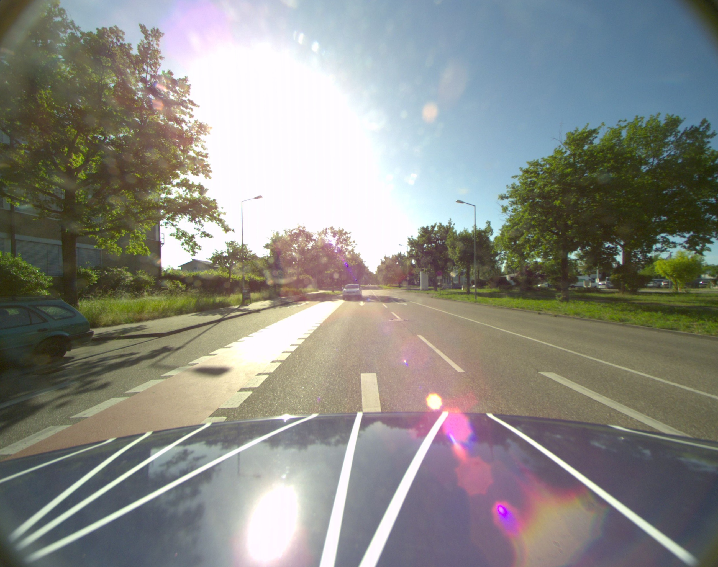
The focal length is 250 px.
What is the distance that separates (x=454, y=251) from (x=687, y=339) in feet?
67.9

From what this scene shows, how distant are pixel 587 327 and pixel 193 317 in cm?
1778

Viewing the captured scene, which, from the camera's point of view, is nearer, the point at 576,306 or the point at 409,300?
the point at 576,306

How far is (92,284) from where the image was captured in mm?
15148

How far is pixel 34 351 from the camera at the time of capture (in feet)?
17.1

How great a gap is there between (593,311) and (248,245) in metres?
25.2

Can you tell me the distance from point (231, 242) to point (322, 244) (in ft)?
52.6

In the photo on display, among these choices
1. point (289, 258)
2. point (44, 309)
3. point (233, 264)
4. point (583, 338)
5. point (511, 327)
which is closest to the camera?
point (44, 309)

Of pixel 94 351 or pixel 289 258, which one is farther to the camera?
pixel 289 258

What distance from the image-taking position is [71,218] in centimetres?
990

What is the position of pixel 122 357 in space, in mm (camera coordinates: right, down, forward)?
(-6242, 1847, 6608)

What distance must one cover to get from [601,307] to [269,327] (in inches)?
666

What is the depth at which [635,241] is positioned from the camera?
1396 cm

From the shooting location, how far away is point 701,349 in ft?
22.0

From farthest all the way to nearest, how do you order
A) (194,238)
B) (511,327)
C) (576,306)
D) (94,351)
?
1. (194,238)
2. (576,306)
3. (511,327)
4. (94,351)

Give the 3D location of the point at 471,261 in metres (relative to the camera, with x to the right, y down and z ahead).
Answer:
(11.77, -2.66, 26.80)

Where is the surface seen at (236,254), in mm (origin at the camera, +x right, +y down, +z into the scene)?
(-10968, -2787, 22315)

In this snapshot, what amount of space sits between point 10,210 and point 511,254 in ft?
101

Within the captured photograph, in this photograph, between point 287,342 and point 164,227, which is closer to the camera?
point 287,342

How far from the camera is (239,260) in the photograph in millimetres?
21648

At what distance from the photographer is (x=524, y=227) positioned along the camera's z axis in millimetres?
13515

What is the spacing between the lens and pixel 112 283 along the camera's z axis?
17.1 meters

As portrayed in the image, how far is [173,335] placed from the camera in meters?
8.83
